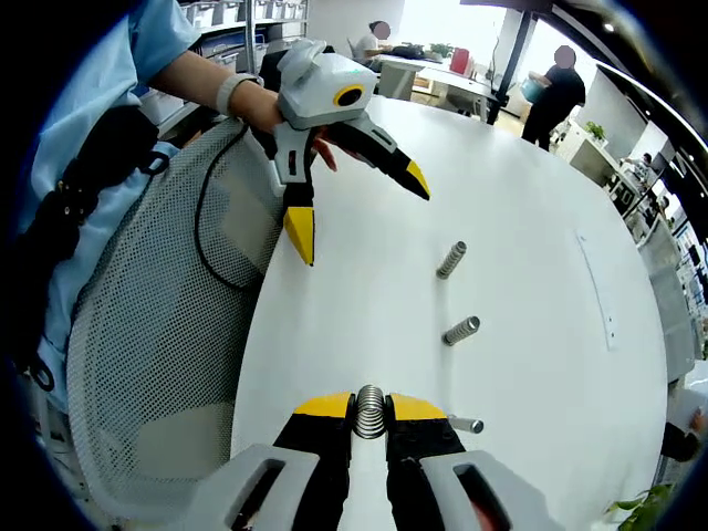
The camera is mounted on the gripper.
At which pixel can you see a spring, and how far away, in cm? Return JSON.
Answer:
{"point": [370, 409], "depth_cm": 9.6}
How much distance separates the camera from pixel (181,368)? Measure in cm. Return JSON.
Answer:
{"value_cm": 17.3}
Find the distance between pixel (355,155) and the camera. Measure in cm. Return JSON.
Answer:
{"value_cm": 24.1}
